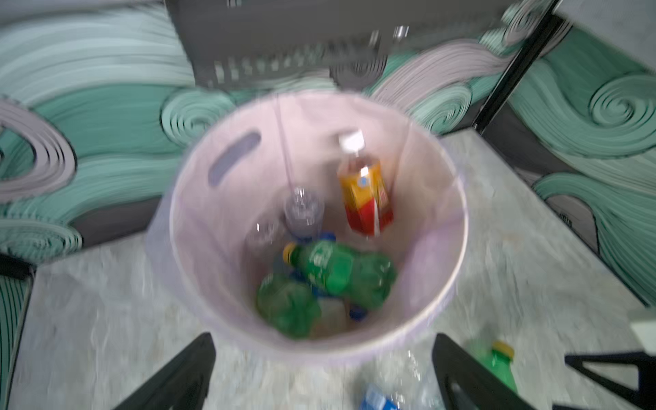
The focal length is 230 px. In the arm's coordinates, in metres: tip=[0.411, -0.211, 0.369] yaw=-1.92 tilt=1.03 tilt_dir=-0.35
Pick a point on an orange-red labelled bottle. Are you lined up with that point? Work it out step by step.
Orange-red labelled bottle: at (366, 195)
Where the gripper would land if it went straight down: (321, 352)
Error right in the picture ≈ 0.060 m
Error up in the picture ≈ 0.173 m
Picture right, in the arm's axes = (cos(yaw), sin(yaw)) = (cos(-1.92), sin(-1.92)) = (-0.342, -0.940)
Picture up, in the arm's axes = (-sin(yaw), cos(yaw)) = (0.940, -0.342)
Move = error right × picture right + error up × picture up = 0.060 × (-0.342, -0.940) + 0.173 × (0.940, -0.342) = (0.142, -0.116) m
Target = tip + move = (0.411, -0.211) + (0.142, -0.116) = (0.553, -0.327) m
Distance to move = √(0.142² + (-0.116)²) = 0.183 m
Lined up (within 0.02 m)? 0.183 ≥ 0.02, so no
